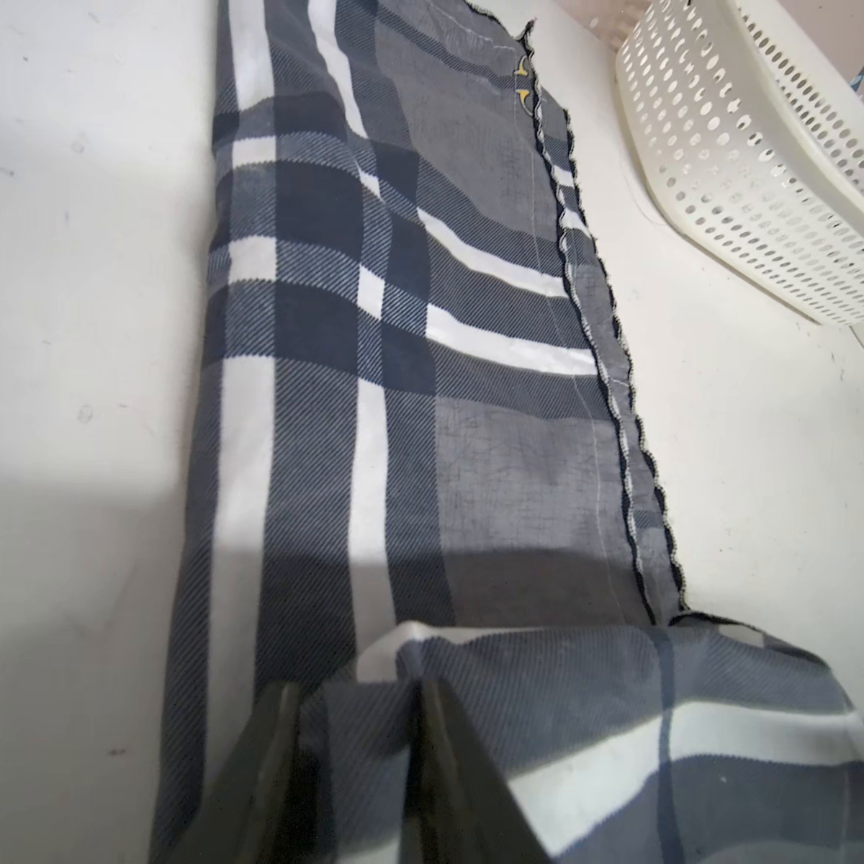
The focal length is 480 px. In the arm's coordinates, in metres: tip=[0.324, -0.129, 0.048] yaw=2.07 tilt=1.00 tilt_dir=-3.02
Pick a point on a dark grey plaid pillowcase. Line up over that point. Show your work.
Dark grey plaid pillowcase: at (420, 472)
Where the gripper would land: (363, 696)
Error right in the image ~ 0.033 m
Error up in the image ~ 0.056 m
Image right, in the arm's axes = (cos(yaw), sin(yaw)) = (cos(2.07), sin(2.07)) = (-0.479, 0.878)
Image up, in the arm's axes = (-sin(yaw), cos(yaw)) = (-0.878, -0.479)
Move = error right * image right + error up * image up = 0.033 * (-0.479, 0.878) + 0.056 * (-0.878, -0.479) = (-0.065, 0.002) m
Target = tip + move = (0.324, -0.129) + (-0.065, 0.002) = (0.259, -0.127) m
Distance to move = sqrt((-0.065)**2 + 0.002**2) = 0.065 m
Lined up before moving (within 0.02 m)? 0.065 >= 0.02, so no
